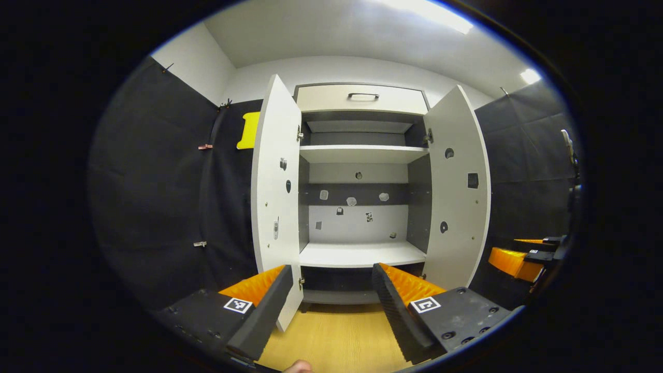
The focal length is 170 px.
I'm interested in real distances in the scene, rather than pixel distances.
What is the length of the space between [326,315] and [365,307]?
7.29 inches

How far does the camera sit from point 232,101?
40.26 inches

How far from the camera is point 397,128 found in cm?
70.0

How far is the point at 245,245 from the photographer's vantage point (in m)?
0.906

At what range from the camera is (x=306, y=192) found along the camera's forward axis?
0.764 m

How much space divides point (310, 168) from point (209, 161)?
72.0 centimetres

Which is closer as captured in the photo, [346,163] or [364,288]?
[364,288]

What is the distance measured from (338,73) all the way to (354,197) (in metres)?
1.135

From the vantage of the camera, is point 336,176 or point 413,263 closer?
point 413,263

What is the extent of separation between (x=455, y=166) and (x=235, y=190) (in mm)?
1092

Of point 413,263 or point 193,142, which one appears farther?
point 193,142

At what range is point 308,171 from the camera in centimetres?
79.8

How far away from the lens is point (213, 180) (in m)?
0.901

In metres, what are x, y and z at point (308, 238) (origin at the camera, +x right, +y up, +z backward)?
(-0.111, -0.283, -0.806)

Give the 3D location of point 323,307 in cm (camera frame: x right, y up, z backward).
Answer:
(-3.4, -61.9, -57.6)

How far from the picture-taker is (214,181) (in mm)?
904

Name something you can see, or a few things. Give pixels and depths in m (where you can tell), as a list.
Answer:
- shoe cabinet [360,98]: 0.535 m
- wooden floor [336,337]

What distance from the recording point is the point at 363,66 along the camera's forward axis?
1.050 metres
